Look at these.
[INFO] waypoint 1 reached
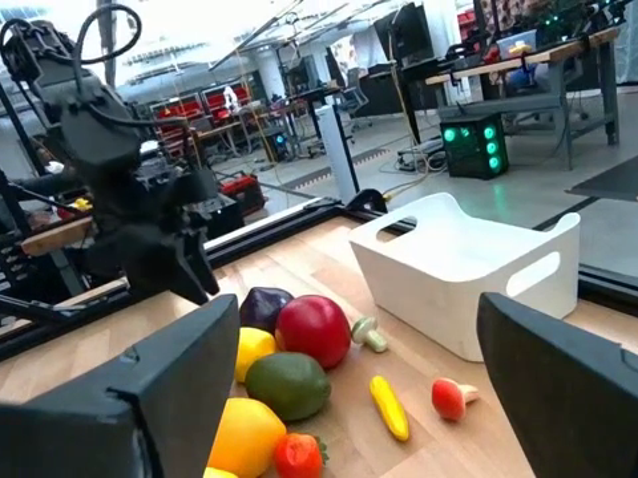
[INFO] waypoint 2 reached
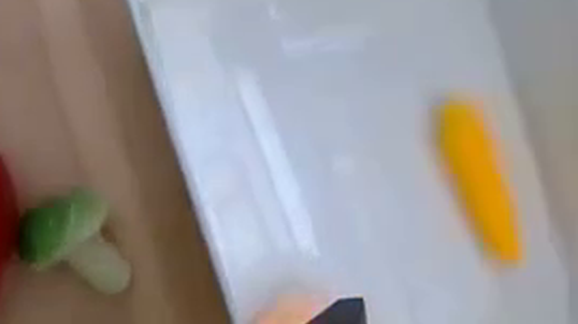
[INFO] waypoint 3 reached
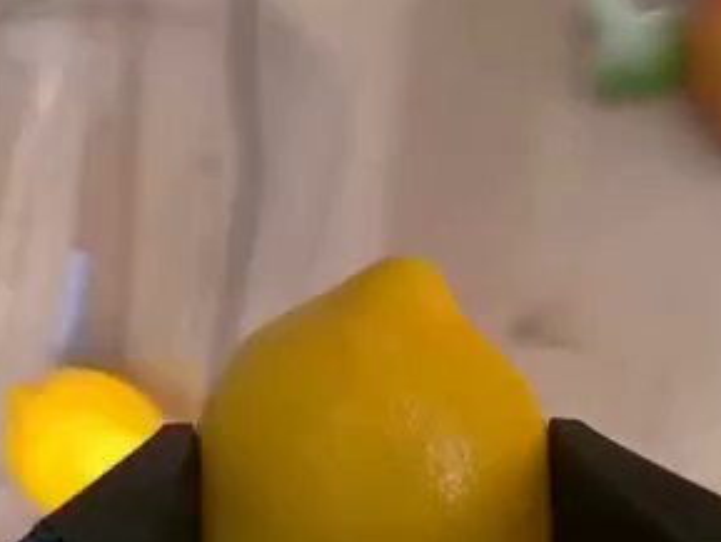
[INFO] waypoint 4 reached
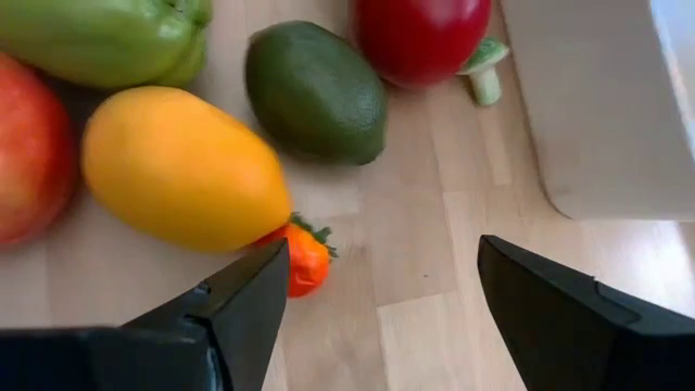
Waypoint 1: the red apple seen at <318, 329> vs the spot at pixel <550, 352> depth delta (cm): 30
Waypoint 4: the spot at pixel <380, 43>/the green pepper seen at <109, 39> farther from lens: spot at pixel <380, 43>
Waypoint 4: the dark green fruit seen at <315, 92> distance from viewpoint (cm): 14
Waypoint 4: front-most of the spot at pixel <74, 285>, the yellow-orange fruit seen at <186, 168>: yellow-orange fruit seen at <186, 168>
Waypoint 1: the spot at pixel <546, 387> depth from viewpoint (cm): 8
